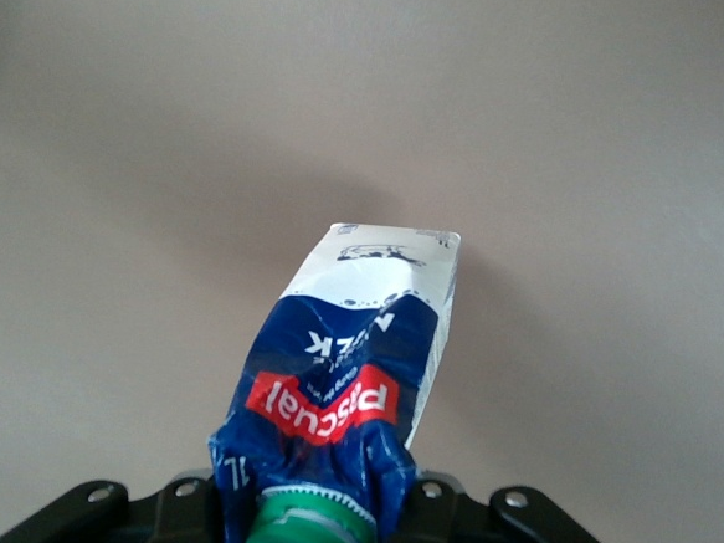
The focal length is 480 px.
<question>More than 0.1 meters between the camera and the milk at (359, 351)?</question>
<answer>yes</answer>
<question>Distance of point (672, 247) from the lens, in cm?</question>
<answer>32.4 centimeters</answer>
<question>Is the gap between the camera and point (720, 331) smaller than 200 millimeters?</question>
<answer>no</answer>
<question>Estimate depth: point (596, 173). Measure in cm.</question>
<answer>32.0 centimeters</answer>
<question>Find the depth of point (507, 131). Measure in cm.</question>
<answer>32.4 centimeters</answer>
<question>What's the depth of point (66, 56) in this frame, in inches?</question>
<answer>14.5 inches</answer>
